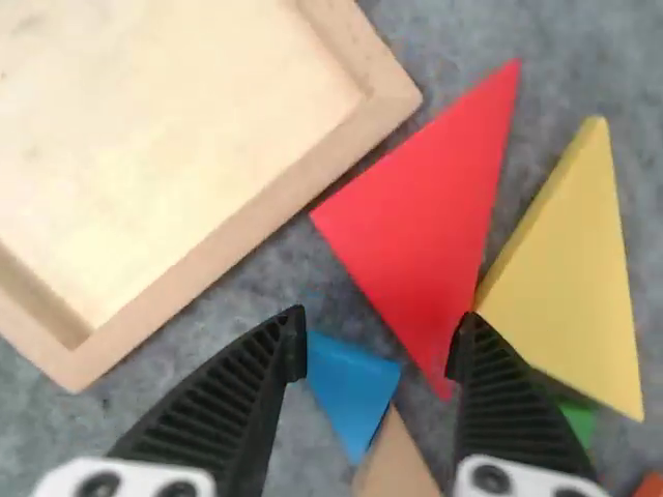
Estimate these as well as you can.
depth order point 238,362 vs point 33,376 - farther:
point 33,376
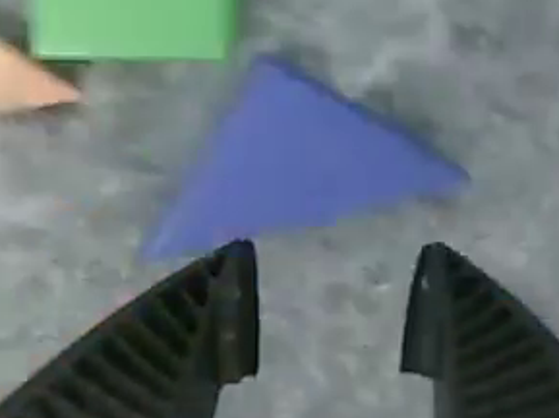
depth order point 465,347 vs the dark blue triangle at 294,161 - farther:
dark blue triangle at 294,161
